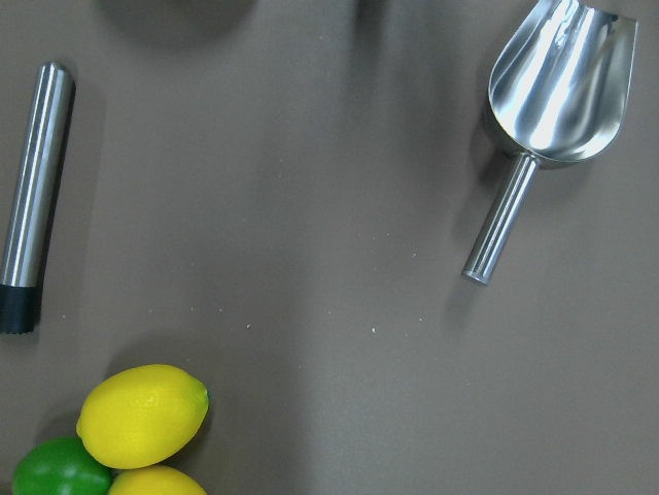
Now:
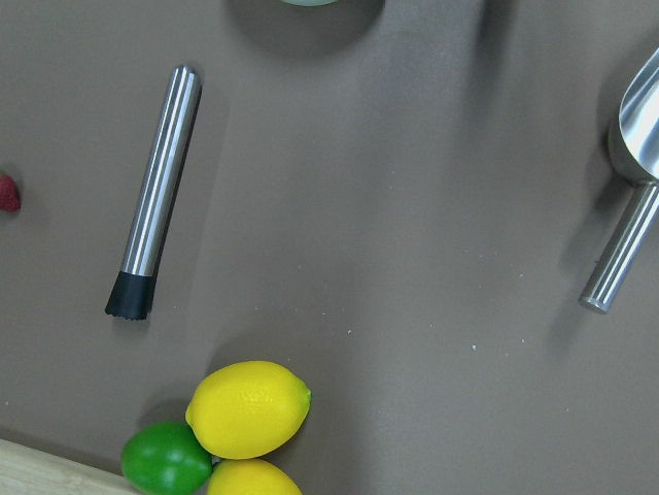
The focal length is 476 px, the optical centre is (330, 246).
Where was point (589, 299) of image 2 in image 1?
[470, 273]
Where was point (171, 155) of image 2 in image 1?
[44, 157]
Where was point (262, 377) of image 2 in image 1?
[152, 381]
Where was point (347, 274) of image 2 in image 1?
[242, 268]
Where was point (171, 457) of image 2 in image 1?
[66, 473]
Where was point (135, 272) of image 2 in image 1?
[15, 284]
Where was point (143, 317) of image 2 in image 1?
[29, 329]
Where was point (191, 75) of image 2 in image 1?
[60, 72]
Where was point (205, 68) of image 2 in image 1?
[77, 64]
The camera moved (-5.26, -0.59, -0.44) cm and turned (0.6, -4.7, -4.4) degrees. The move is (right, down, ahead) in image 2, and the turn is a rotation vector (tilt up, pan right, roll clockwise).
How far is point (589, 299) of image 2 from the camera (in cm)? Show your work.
In image 1: (470, 273)
Lens distortion: small
Without the rotation = (470, 273) rotated by (-0.6, 4.7, 4.4) degrees = (511, 291)
Disparity in x = 511 − 589 = -78 px
Pixels from centre = 511 − 330 = 181 px
Depth = (focal length × move right − pixels from centre × move ahead) / disparity = (476 × (-5.26) − 181 × (-0.44)) / (-78) = (-2503.76 − (-79.64)) / (-78) = -2424.12 / (-78) = 31.1 cm
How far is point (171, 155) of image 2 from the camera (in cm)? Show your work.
In image 1: (44, 157)
Lens distortion: small
Without the rotation = (44, 157) rotated by (-0.6, 4.7, 4.4) degrees = (102, 147)
Disparity in x = 102 − 171 = -69 px
Pixels from centre = 102 − 330 = -228 px
Depth = (focal length × move right − pixels from centre × move ahead) / disparity = (476 × (-5.26) − (-228) × (-0.44)) / (-69) = (-2503.76 − 100.32) / (-69) = -2604.08 / (-69) = 37.7 cm
